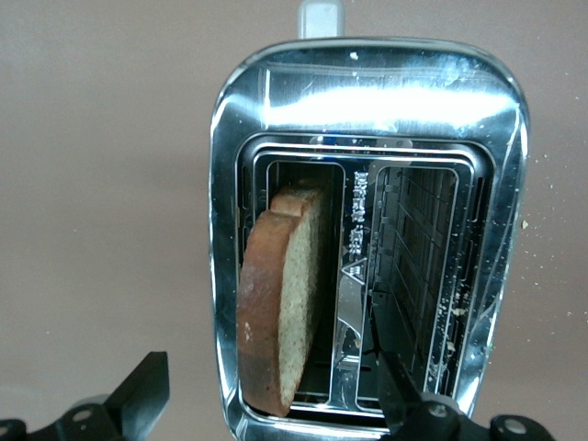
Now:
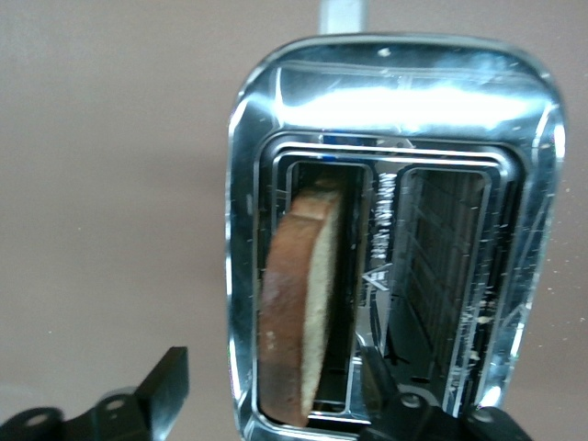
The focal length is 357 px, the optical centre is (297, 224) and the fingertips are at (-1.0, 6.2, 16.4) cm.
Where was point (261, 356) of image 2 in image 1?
[239, 346]
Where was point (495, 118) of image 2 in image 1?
[462, 116]
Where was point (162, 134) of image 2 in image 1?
[153, 136]
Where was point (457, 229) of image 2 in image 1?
[434, 224]
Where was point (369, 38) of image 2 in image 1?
[340, 42]
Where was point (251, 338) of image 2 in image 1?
[235, 332]
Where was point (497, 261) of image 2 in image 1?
[469, 254]
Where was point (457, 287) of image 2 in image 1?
[435, 280]
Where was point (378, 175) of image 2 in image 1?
[353, 172]
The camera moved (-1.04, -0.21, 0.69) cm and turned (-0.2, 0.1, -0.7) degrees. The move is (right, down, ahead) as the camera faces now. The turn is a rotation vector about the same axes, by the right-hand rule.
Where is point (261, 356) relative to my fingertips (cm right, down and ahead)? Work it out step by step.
In image 1: (239, 346)
Lens distortion: small
Corrected for the turn = (239, 346) rotated by (0.2, -0.1, 0.7) degrees = (237, 344)
Shift in x = 237 − 261 = -24 px
Pixels from centre = 237 − 297 = -60 px
Depth = (focal length × move right − pixels from centre × move ahead) / shift = (357 × (-1.04) − (-60) × 0.69) / (-24) = (-371.28 − (-41.4)) / (-24) = -329.88 / (-24) = 13.7 cm
Right of the camera = (x − centre x) × depth / focal length = (261 − 297) × 13.7 / 357 = -1.4 cm
Down from the camera = (y − centre y) × depth / focal length = (356 − 224) × 13.7 / 357 = 5.1 cm
Offset = (right, down, depth) − fingertips = (-1.4, 5.1, 13.7) − (-1.0, 6.2, 16.4) = (-0.4, -1.1, -2.7) cm
Between the fingers? maybe
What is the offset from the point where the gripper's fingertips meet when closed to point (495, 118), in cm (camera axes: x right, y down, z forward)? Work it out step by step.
In image 1: (462, 116)
Lens distortion: small
Corrected for the turn = (462, 116) rotated by (0.2, -0.1, 0.7) degrees = (463, 117)
Shift in x = 463 − 495 = -32 px
Pixels from centre = 463 − 297 = 166 px
Depth = (focal length × move right − pixels from centre × move ahead) / shift = (357 × (-1.04) − 166 × 0.69) / (-32) = (-371.28 − 114.54) / (-32) = -485.82 / (-32) = 15.2 cm
Right of the camera = (x − centre x) × depth / focal length = (495 − 297) × 15.2 / 357 = 8.4 cm
Down from the camera = (y − centre y) × depth / focal length = (118 − 224) × 15.2 / 357 = -4.5 cm
Offset = (right, down, depth) − fingertips = (8.4, -4.5, 15.2) − (-1.0, 6.2, 16.4) = (9.4, -10.7, -1.2) cm
Between the fingers? no
